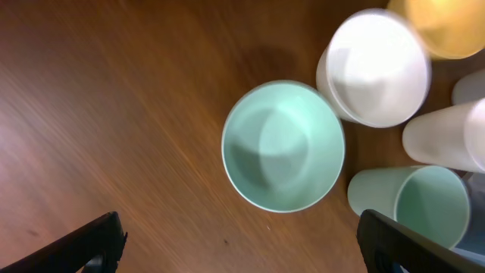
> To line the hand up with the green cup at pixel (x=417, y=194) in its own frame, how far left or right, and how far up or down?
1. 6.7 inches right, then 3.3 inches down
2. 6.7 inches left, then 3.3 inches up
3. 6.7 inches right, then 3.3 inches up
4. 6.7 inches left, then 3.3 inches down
1.
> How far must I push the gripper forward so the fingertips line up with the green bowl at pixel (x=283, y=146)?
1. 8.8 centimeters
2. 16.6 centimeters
2.
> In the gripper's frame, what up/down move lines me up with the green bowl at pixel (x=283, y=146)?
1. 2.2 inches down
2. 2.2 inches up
1.
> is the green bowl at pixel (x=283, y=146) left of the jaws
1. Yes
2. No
2.
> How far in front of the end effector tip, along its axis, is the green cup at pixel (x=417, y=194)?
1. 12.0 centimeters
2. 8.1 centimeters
1.
